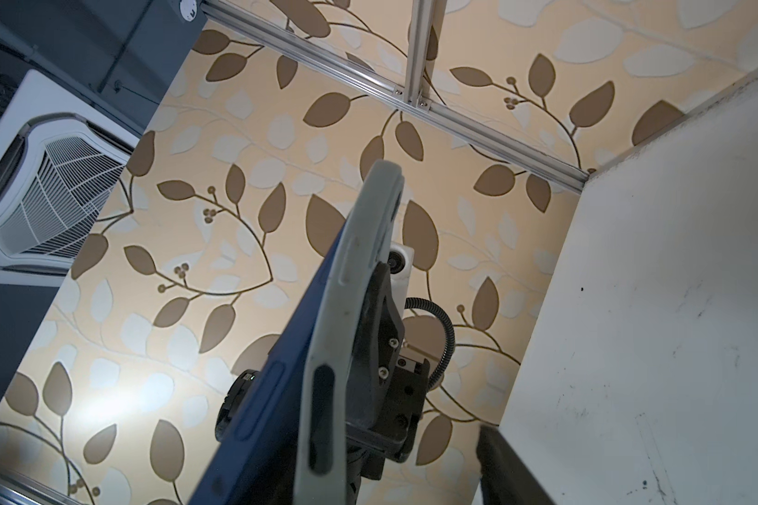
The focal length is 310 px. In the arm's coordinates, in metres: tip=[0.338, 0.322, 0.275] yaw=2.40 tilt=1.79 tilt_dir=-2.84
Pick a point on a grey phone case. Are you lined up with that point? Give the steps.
Grey phone case: at (348, 295)
Where the gripper would land, going straight down: right of the image
Offset right in the image: about 0.034 m (as if seen from straight overhead; perspective puts the point's pixel left of the landing spot)
Offset up in the image: about -0.014 m
Image right, in the arm's axes = (cos(yaw), sin(yaw)) = (cos(2.40), sin(2.40)) = (-0.737, 0.675)
Image up, in the arm's axes = (-sin(yaw), cos(yaw)) = (-0.675, -0.737)
Move = offset right * image right + offset up * image up = 0.034 * (-0.737, 0.675) + (-0.014) * (-0.675, -0.737) = (-0.016, 0.033) m
Goal = tip + move = (0.338, 0.322) + (-0.016, 0.033) = (0.322, 0.355) m
Distance to move = sqrt((-0.016)^2 + 0.033^2) = 0.037 m
Lined up (within 0.02 m)? 0.037 >= 0.02, so no
